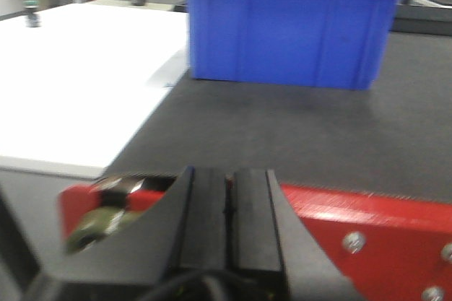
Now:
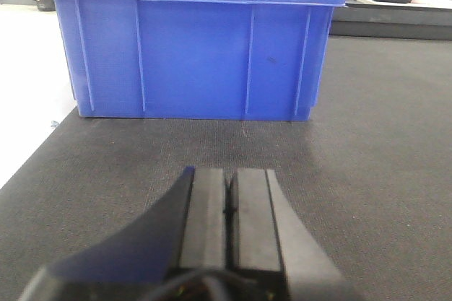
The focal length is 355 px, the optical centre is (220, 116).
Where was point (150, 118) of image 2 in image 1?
[244, 81]
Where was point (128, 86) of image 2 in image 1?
[231, 56]
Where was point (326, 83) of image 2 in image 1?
[386, 67]
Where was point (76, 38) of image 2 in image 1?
[200, 18]
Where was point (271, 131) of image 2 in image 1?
[339, 95]
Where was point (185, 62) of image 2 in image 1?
[275, 38]
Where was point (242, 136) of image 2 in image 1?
[316, 96]
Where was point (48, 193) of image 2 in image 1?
[188, 116]
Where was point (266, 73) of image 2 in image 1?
[337, 50]
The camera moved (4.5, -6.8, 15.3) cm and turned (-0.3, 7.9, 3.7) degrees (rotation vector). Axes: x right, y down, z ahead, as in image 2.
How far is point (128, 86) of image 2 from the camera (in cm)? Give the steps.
Match in image 1: (231, 56)
Lens distortion: small
Without the rotation = (231, 56) rotated by (0.3, -7.9, -3.7) degrees = (178, 55)
Disparity in x = 178 − 128 = 50 px
Pixels from centre = 178 − 220 = -42 px
Depth = (focal length × move right − pixels from centre × move ahead) / disparity = (355 × 4.5 − (-42) × 15.3) / 50 = (1597.5 − (-642.6)) / 50 = 2240.1 / 50 = 44.8 cm
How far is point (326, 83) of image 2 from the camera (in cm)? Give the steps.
Match in image 1: (386, 67)
Lens distortion: small
Without the rotation = (386, 67) rotated by (0.3, -7.9, -3.7) degrees = (326, 59)
Disparity in y = 59 − 83 = -24 px
Pixels from centre = 59 − 116 = -57 px
Depth = (focal length × move down − pixels from centre × move ahead) / disparity = (355 × (-6.8) − (-57) × 15.3) / (-24) = (-2414 − (-872.1)) / (-24) = -1541.9 / (-24) = 64.2 cm
